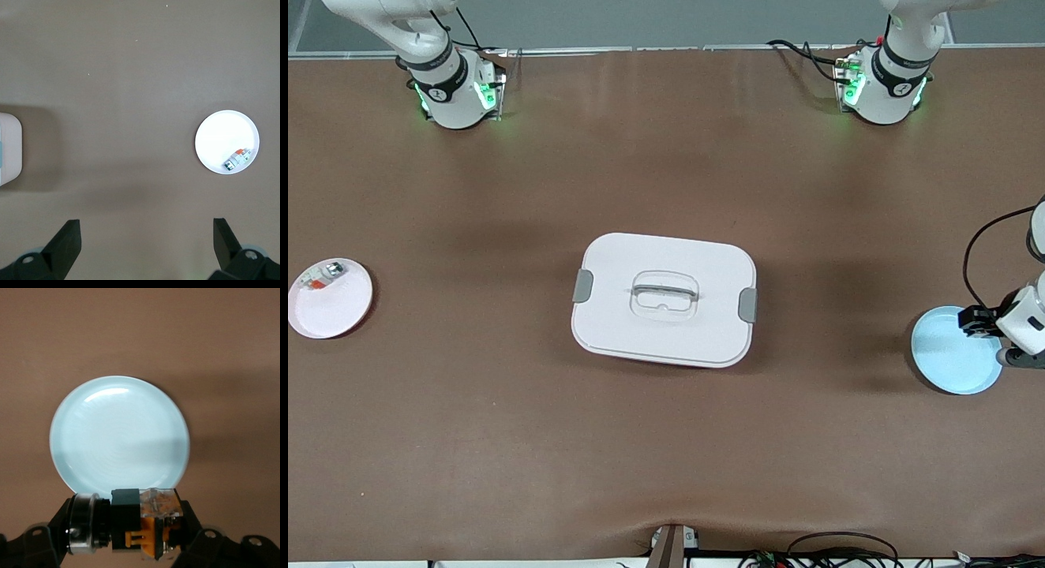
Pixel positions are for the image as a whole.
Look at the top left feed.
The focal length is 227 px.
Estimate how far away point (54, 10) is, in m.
0.633
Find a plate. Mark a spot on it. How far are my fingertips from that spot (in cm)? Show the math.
Where the fingertips would meet: at (147, 223), depth ≈ 16.4 cm
Plate: at (221, 137), depth ≈ 65.8 cm
Ahead = object depth - fingertip depth = 65.8 - 16.4 = 49.4 cm
Right of the fingertips ≈ 18.6 cm
Down from the fingertips ≈ -7.0 cm
Straight-line distance = sqrt(ahead^2 + right^2 + down^2) = sqrt(49.4^2 + 18.6^2 + (-7.0)^2) = 53.2 cm
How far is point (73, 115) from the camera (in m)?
0.659
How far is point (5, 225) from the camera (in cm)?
68.8
